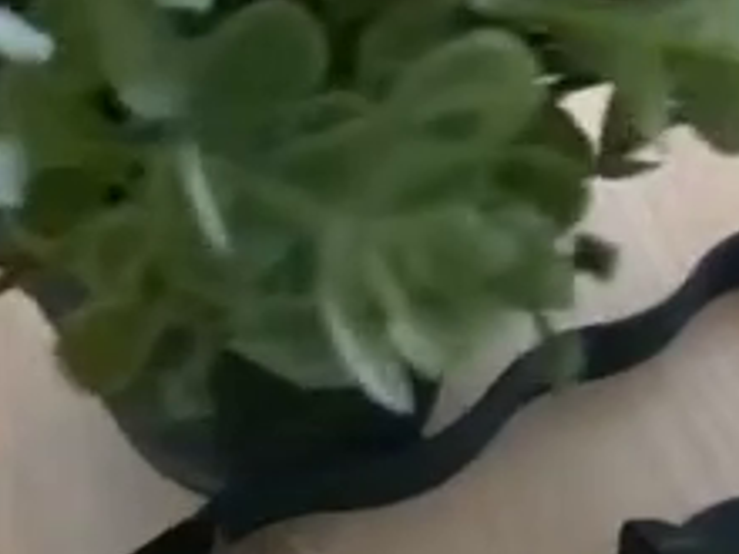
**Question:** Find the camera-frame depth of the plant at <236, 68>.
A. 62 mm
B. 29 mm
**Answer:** A

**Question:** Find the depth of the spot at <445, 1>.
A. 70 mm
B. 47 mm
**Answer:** A

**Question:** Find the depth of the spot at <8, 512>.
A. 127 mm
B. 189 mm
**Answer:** B

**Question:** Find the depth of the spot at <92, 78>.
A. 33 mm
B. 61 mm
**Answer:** B

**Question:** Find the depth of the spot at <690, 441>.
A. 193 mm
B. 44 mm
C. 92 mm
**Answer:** A

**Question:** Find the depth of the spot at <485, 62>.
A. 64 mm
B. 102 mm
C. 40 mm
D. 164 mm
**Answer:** A

